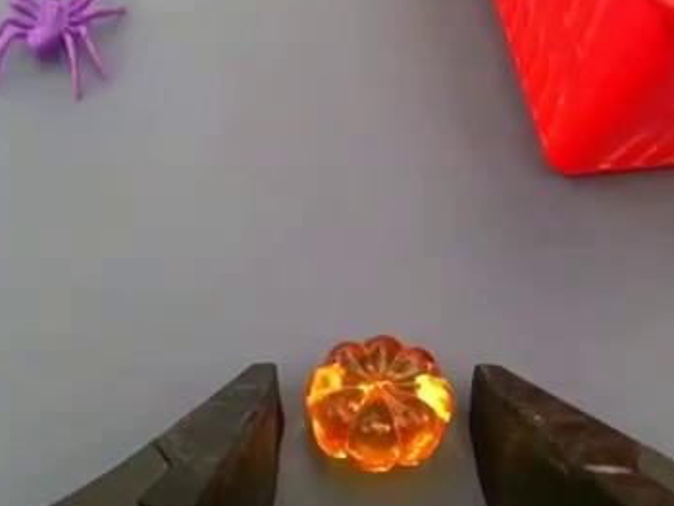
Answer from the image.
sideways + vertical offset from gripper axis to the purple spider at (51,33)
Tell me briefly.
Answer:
You'd move 6.7cm left and 6.2cm up.
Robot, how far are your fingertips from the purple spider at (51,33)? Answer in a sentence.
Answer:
Measured at the fingertips, my distance to the purple spider at (51,33) is 10.4cm.
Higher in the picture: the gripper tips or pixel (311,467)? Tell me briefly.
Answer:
In the picture, the gripper tips appear higher than pixel (311,467).
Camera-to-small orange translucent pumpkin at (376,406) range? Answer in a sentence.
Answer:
The small orange translucent pumpkin at (376,406) sits 9.9cm from the camera.
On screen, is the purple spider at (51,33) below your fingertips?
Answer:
No.
